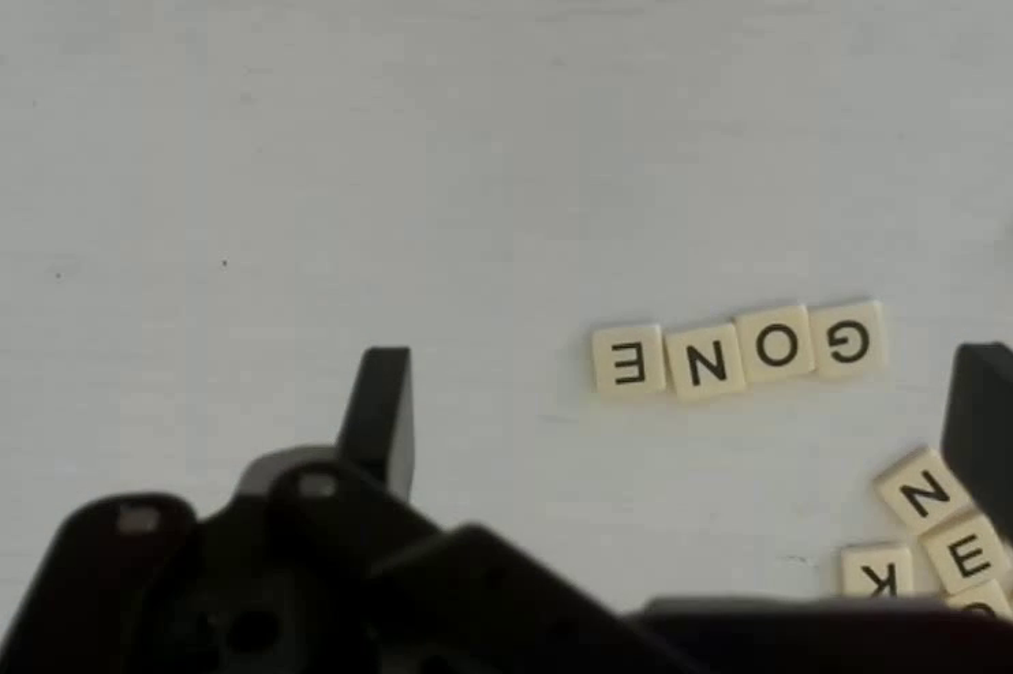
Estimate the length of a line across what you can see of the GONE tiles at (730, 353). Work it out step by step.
True size ≈ 7.7 cm
Opposite edges: (593, 370), (884, 335)
Size in the image = √((884 - 593)² + (370 - 335)²) = 293 px
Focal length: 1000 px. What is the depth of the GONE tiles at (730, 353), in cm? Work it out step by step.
Distance from the camera = focal length × true size / size in the image = 1000 × 7.7 / 293 = 26.3 cm
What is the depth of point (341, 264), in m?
0.267
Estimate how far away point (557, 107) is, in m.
0.255
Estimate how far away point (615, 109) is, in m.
0.255
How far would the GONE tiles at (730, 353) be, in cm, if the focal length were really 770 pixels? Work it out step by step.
Distance from the camera = focal length × true size / size in the image = 770 × 7.7 / 293 = 20.2 cm
